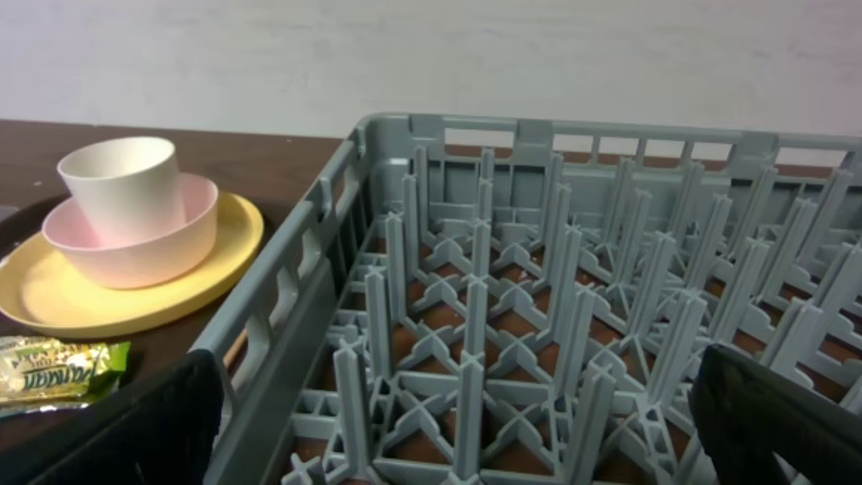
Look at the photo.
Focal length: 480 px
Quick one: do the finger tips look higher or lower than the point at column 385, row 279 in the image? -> lower
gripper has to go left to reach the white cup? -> yes
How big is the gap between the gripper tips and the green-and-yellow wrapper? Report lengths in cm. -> 31.7 cm
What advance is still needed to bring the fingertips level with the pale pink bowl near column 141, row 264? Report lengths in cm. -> 22.2 cm
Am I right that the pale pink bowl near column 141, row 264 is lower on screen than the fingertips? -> no
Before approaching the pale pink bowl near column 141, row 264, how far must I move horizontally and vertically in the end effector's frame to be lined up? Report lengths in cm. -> 22.0 cm to the left; 10.2 cm down
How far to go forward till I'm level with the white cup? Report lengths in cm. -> 23.6 cm
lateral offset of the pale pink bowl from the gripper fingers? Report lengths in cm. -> 22.0 cm to the left
